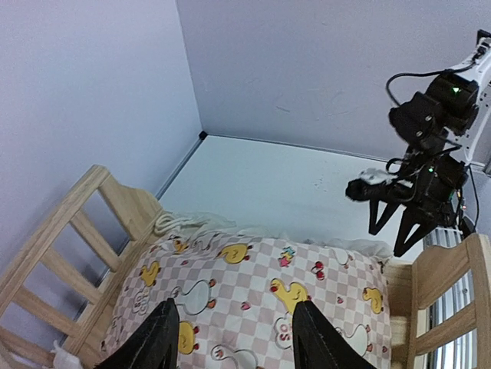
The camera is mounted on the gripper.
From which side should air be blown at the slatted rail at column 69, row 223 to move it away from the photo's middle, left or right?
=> right
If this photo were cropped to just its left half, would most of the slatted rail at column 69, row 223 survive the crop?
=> yes
